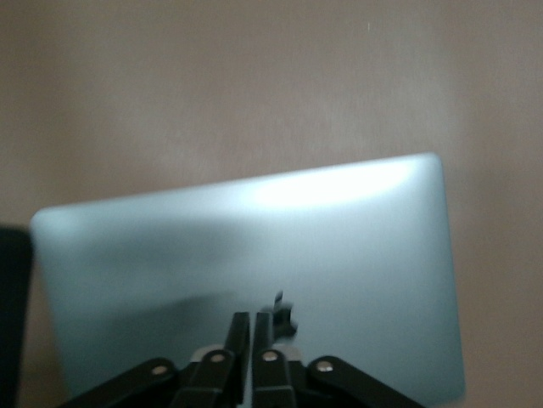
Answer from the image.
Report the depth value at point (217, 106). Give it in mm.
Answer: About 241 mm.
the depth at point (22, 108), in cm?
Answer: About 22.2 cm.
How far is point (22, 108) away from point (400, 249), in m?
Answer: About 0.293 m.
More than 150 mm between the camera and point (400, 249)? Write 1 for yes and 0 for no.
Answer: 1
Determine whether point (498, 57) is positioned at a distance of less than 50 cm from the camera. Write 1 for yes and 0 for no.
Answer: 1
